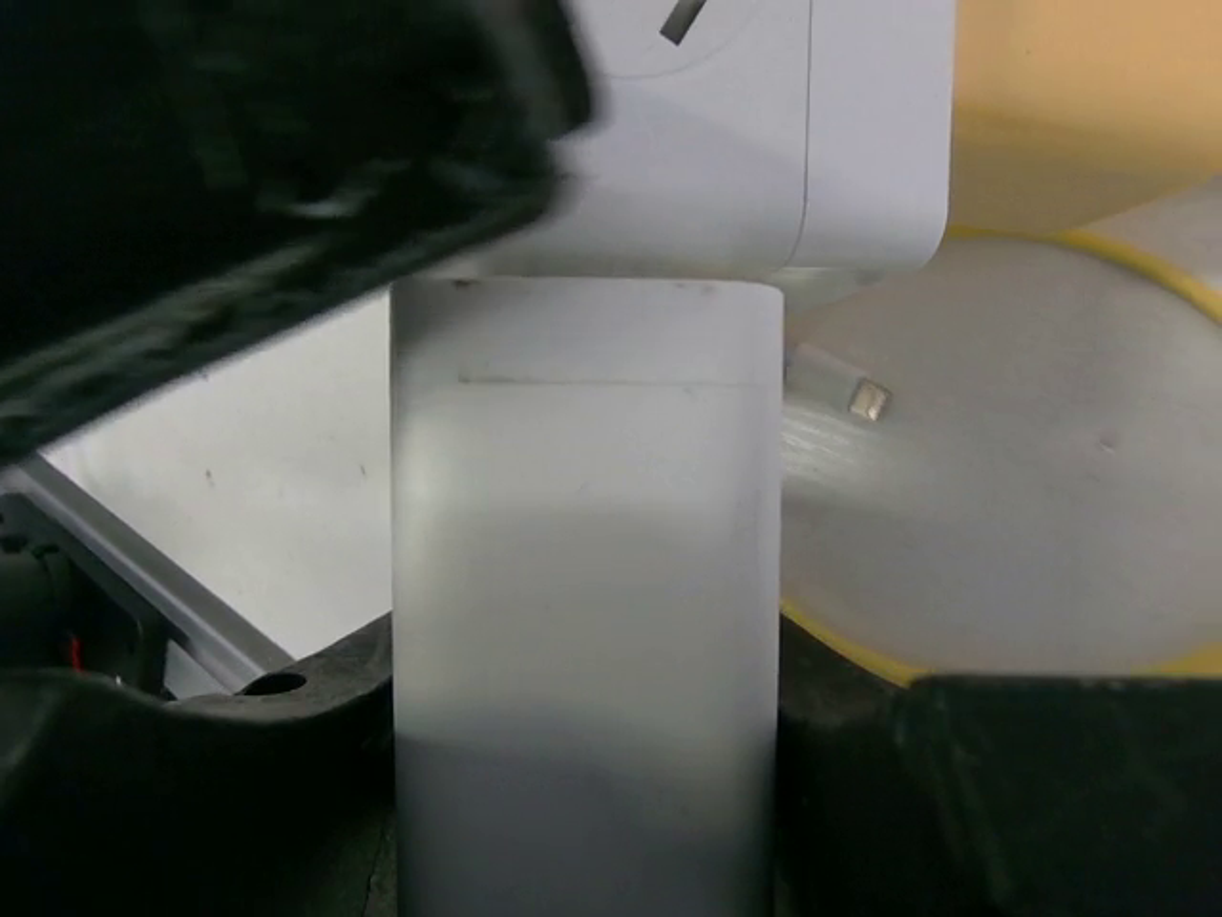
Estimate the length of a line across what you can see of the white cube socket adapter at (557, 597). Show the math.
Real span ≈ 3.7 cm
Edges: (394, 597), (778, 597)
Span in the image = 778 − 394 = 384 px
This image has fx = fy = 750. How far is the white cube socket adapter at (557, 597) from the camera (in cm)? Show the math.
Depth = focal length × real span / span in the image = 750 × 3.7 / 384 = 7.2 cm
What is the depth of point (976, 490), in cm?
13.7
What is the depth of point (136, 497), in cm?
35.2
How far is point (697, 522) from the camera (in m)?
0.07
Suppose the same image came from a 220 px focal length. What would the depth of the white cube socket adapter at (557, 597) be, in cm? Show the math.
Depth = focal length × real span / span in the image = 220 × 3.7 / 384 = 2.1 cm
